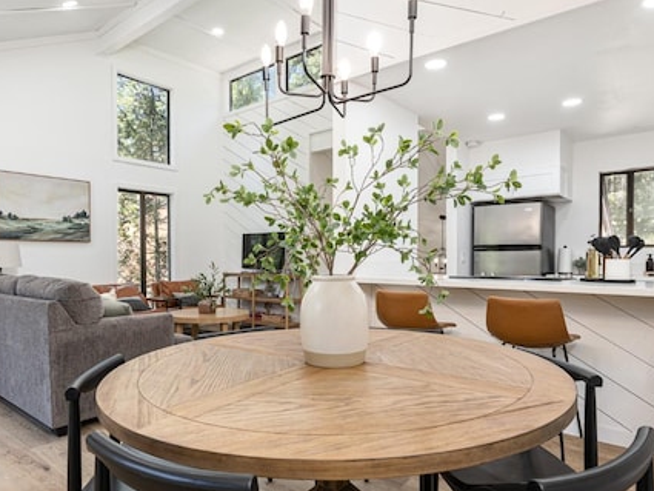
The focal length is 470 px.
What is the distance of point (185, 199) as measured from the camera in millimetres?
7362

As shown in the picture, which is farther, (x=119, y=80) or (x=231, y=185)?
(x=231, y=185)

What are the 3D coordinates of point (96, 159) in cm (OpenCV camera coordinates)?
(-311, -115, 628)

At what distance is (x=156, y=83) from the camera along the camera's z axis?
7.13 meters

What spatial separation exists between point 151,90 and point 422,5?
5365 millimetres

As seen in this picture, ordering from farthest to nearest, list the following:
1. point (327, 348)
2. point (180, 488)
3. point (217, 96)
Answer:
point (217, 96) → point (327, 348) → point (180, 488)

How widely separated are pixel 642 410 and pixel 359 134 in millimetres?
2633

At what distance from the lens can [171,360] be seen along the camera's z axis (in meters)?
1.43

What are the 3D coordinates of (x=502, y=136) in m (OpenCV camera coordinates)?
(1.92, -1.19, 5.27)

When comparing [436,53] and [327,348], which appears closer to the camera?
[327,348]

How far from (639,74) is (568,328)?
6.50 feet

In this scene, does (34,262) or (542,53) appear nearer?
(542,53)

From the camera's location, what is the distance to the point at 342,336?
4.43 feet

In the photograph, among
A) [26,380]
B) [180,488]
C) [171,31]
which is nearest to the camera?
[180,488]

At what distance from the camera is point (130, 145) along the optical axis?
6.80 metres

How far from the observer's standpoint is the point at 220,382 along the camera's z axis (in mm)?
1195

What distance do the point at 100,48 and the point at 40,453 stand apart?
5.53 m

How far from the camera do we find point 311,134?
684 cm

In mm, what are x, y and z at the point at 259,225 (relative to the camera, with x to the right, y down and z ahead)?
(-1066, -303, 7332)

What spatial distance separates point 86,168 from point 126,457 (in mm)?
6263

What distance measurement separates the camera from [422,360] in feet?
4.71

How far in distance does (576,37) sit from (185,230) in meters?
5.85

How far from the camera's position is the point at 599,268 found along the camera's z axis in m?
3.09
